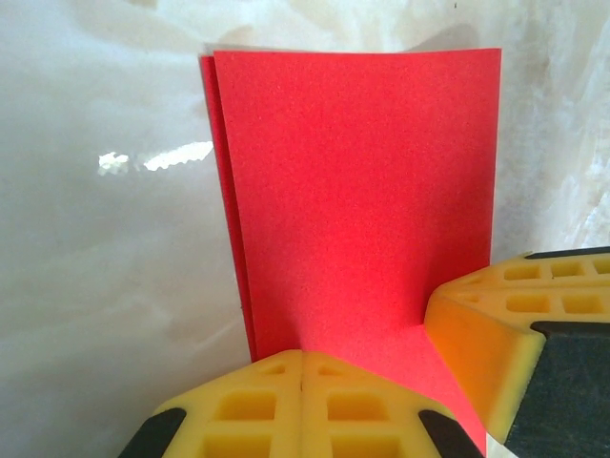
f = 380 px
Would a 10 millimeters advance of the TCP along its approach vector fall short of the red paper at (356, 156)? Yes.
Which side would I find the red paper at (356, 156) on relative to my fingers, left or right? Right.
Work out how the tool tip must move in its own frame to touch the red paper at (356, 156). 13 millimeters right / 48 millimeters up / 21 millimeters forward.
